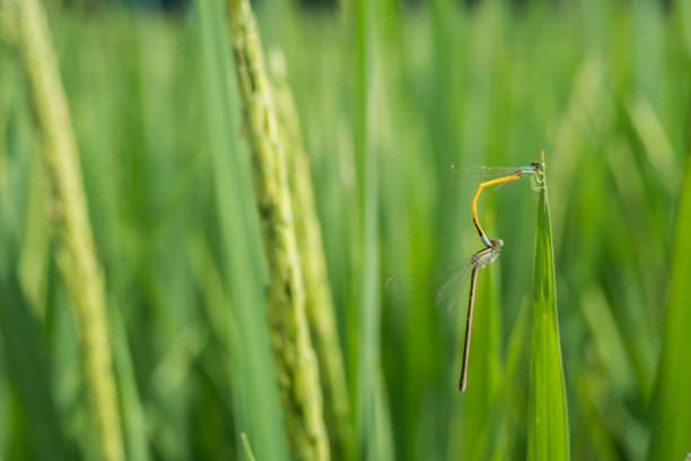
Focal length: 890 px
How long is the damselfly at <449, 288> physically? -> 0.031 m
